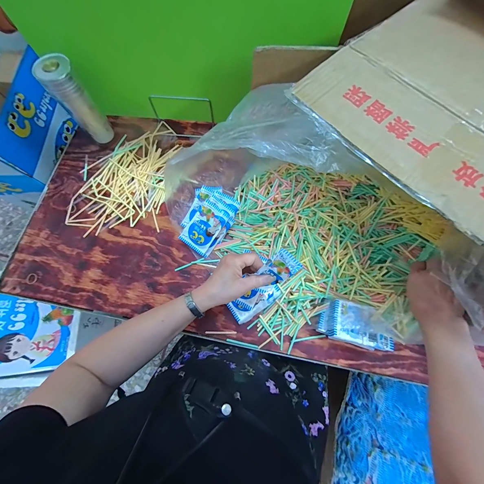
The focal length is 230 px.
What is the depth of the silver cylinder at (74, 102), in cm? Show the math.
Edges: (40, 57), (113, 137)
Actual size ~ 24.2 cm
Size in the image = sqrt((113 - 40)**2 + (137 - 57)**2) = 108 px
Depth = focal length * actual size / size in the image = 230 * 24.2 / 108 = 51.5 cm
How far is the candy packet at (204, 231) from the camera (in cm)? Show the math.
Edges: (217, 202), (187, 245)
Actual size ~ 11.4 cm
Size in the image = sqrt((217 - 187)**2 + (245 - 202)**2) = 52 px
Depth = focal length * actual size / size in the image = 230 * 11.4 / 52 = 50.4 cm
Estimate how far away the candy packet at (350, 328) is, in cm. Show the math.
Edges: (317, 321), (394, 343)
Actual size ~ 14.8 cm
Size in the image = sqrt((394 - 317)**2 + (343 - 321)**2) = 80 px
Depth = focal length * actual size / size in the image = 230 * 14.8 / 80 = 42.5 cm
